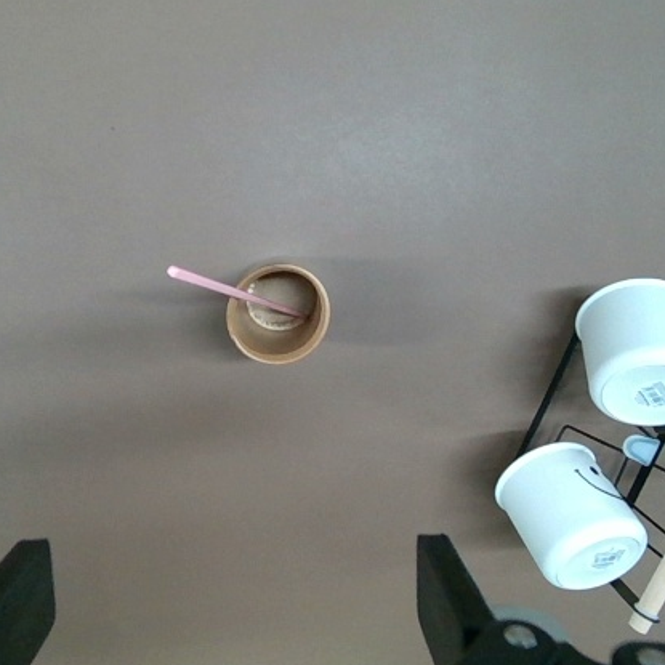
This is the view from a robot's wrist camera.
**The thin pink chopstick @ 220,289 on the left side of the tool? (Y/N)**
Y.

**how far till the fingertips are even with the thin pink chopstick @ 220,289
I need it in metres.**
The thin pink chopstick @ 220,289 is 0.298 m ahead.

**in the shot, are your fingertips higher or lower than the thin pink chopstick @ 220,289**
In the shot, the fingertips appear lower than the thin pink chopstick @ 220,289.

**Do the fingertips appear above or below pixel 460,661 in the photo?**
In the photo, the fingertips are above pixel 460,661.

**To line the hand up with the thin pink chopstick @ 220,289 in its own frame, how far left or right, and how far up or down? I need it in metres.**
Go 0.028 m to the left and 0.048 m up.

